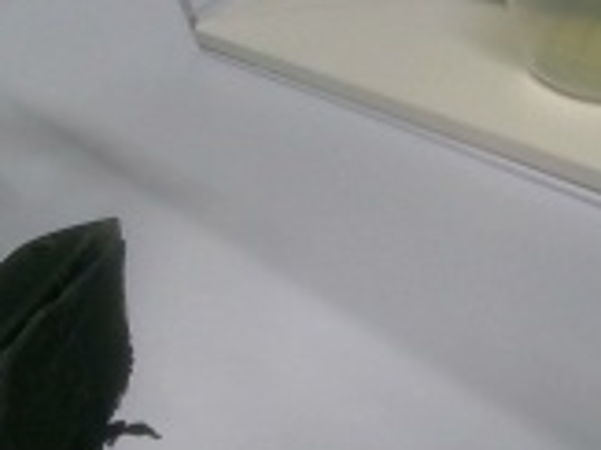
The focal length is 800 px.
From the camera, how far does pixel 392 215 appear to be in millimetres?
282

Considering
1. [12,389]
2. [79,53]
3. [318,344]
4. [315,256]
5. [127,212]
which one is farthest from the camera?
[79,53]

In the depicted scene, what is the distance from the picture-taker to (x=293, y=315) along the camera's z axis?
25.9cm

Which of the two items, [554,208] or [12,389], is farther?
[554,208]

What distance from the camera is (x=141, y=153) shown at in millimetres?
355

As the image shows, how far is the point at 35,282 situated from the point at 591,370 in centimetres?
17.4

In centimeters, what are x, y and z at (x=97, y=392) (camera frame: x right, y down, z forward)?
(-2.1, 1.8, 8.6)

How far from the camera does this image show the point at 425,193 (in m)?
0.287

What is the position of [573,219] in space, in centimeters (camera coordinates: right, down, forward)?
(8.9, -0.2, 25.9)

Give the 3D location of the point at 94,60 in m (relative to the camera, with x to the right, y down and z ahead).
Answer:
(-0.110, -0.088, 0.435)

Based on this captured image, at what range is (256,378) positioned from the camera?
0.800ft

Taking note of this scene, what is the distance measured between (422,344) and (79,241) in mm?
163

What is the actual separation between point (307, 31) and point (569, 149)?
0.150 m

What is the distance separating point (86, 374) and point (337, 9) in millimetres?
317

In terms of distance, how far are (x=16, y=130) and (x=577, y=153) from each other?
0.881ft

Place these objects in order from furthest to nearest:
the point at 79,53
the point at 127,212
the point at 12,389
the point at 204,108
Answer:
1. the point at 79,53
2. the point at 204,108
3. the point at 127,212
4. the point at 12,389

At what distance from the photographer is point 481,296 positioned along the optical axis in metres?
0.245

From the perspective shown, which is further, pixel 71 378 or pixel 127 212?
pixel 127 212

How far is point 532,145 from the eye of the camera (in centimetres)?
26.9

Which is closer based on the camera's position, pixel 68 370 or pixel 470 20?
pixel 68 370

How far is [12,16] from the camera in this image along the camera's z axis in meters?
0.510

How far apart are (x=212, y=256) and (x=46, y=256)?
0.205m

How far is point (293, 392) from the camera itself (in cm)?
23.5
